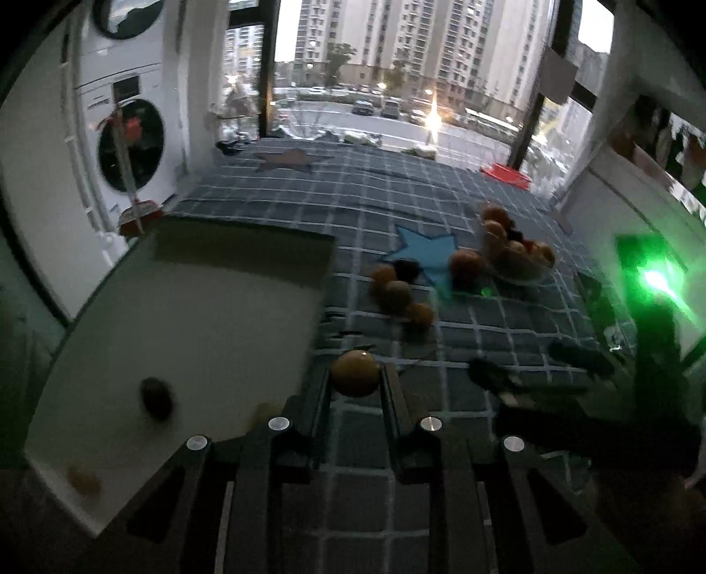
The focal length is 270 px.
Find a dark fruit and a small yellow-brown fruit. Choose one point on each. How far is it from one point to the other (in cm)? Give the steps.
Dark fruit: at (156, 397), depth ≈ 12.9 cm
Small yellow-brown fruit: at (355, 373), depth ≈ 11.1 cm
Difference across the image ≈ 12.9 cm
Depth difference = 12.9 − 11.1 = 1.8 cm
Total distance = √(difference across the image² + depth difference²) = √(12.9² + 1.8²) = 13.0 cm
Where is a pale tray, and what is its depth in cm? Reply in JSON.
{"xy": [176, 309], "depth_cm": 19.9}
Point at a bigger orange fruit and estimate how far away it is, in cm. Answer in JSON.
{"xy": [466, 263], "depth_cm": 25.8}
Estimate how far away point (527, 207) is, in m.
0.48
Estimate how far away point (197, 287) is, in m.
0.22
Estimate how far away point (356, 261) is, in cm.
27.2
